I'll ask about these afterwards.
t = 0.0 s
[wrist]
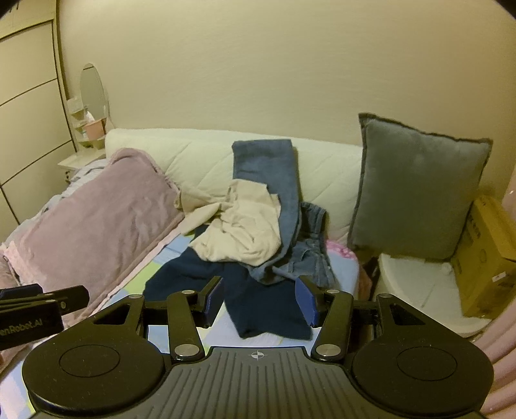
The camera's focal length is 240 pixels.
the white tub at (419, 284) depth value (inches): 23.2
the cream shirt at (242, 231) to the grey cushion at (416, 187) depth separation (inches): 6.2
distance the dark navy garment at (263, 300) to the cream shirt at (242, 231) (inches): 8.4
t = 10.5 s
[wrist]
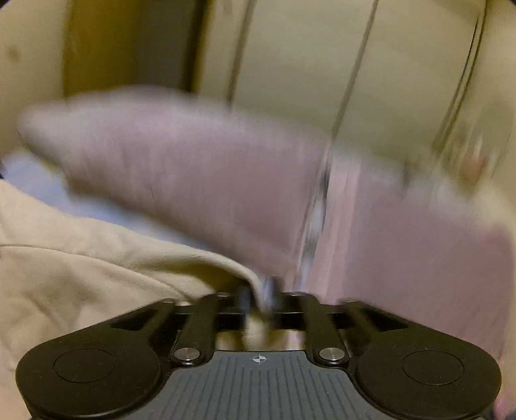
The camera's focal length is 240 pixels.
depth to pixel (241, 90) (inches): 75.4
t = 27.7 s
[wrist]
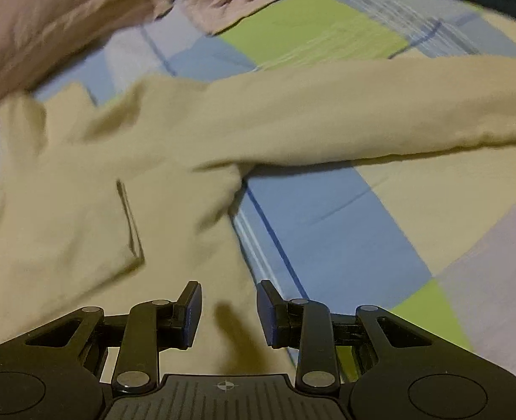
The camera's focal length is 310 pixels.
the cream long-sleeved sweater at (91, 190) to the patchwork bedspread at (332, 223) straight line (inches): 9.0
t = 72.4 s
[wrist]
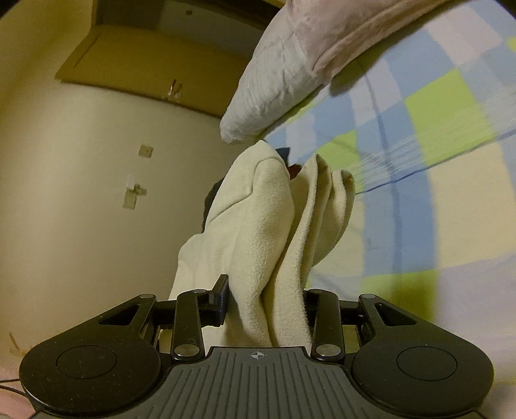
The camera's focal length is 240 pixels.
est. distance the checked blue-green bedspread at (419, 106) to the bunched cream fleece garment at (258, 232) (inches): 18.4
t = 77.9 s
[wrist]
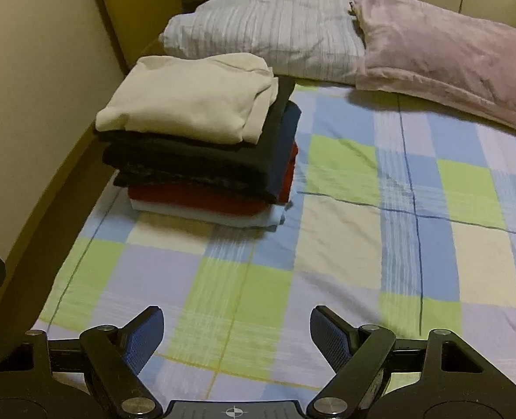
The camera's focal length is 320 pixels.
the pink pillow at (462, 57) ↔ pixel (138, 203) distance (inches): 34.4
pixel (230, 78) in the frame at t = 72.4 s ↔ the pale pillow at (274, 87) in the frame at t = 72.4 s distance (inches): 64.5
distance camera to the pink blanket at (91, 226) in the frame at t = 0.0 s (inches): 28.9
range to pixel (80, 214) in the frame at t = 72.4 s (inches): 51.9
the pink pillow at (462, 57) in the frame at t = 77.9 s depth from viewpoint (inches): 26.7
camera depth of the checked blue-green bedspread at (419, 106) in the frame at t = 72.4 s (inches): 13.8
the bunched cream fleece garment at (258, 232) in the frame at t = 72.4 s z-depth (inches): 4.2
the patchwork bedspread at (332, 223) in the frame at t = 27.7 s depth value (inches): 8.3
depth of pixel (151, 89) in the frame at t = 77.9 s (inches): 18.7
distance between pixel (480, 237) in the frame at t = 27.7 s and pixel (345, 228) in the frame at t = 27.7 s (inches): 3.9
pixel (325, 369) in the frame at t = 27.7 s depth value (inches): 2.5
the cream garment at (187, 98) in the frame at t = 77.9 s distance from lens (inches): 17.7
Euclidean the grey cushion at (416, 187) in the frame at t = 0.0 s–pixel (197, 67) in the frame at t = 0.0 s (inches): 37.2
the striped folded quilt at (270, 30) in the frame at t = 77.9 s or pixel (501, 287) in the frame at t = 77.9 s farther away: striped folded quilt at (270, 30) in the frame at t = 77.9 s
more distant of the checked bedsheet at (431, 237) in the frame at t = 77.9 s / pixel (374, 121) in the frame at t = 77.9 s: pixel (374, 121) in the frame at t = 77.9 s
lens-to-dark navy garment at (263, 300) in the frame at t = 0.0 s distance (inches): 23.0
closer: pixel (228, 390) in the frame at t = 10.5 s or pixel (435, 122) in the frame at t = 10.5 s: pixel (228, 390) in the frame at t = 10.5 s
